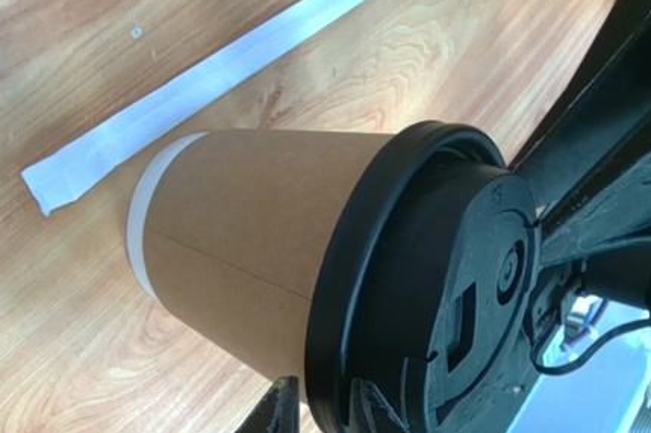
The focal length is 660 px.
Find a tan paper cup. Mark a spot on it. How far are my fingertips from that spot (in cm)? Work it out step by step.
Where the fingertips would meet: at (323, 395), depth ≈ 14.9 cm
Tan paper cup: at (244, 191), depth ≈ 17.0 cm
Forward = object depth − fingertip depth = 17.0 − 14.9 = 2.1 cm
Right of the fingertips ≈ -2.1 cm
Down from the fingertips ≈ -5.0 cm
Total distance = √(forward² + right² + down²) = √(2.1² + (-2.1)² + (-5.0)²) = 5.8 cm
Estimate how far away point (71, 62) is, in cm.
17.2
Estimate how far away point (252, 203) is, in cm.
16.6
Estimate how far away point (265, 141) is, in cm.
18.4
